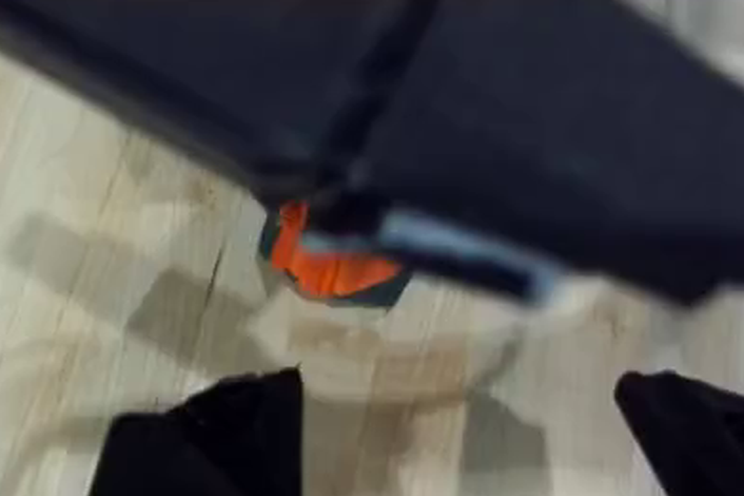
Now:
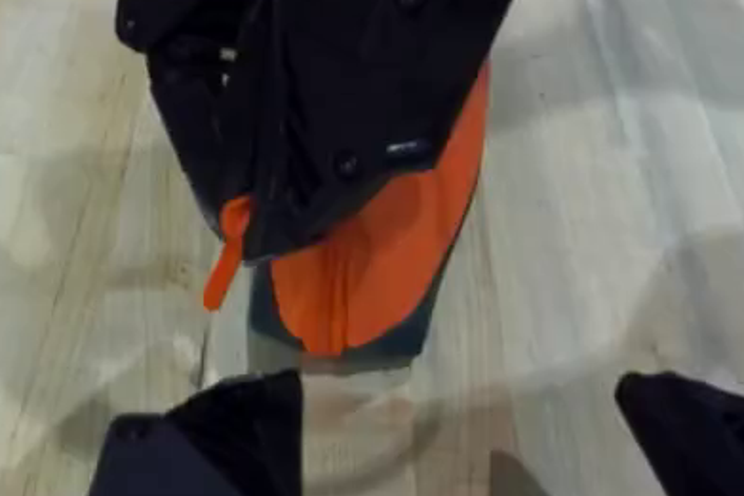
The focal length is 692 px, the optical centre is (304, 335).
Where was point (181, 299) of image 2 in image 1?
[205, 217]
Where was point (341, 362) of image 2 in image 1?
[327, 299]
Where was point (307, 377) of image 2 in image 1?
[297, 302]
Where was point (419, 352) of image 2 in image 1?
[394, 297]
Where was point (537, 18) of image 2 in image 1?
out of view
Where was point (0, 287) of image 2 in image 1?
[60, 189]
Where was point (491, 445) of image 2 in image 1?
[439, 383]
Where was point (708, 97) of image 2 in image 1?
out of view
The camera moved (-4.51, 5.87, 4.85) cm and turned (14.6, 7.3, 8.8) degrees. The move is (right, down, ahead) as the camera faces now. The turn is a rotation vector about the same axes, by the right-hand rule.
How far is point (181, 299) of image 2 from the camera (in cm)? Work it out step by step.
In image 1: (205, 217)
Lens distortion: small
Corrected for the turn = (205, 217) rotated by (-14.6, -7.3, -8.8) degrees = (110, 417)
Parallax in y = 417 - 299 = 118 px
Pixels from centre = 417 - 335 = 82 px
Depth = (focal length * move down - pixels from centre * move ahead) / parallax = (692 * 5.87 - 82 * 4.85) / 118 = (4062.04 - 397.7) / 118 = 3664.34 / 118 = 31.1 cm
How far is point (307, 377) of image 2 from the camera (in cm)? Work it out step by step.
In image 1: (297, 302)
Lens distortion: small
Corrected for the turn = (297, 302) rotated by (-14.6, -7.3, -8.8) degrees = (216, 489)
Parallax in y = 489 - 377 = 112 px
Pixels from centre = 489 - 335 = 154 px
Depth = (focal length * move down - pixels from centre * move ahead) / parallax = (692 * 5.87 - 154 * 4.85) / 112 = (4062.04 - 746.9) / 112 = 3315.14 / 112 = 29.6 cm
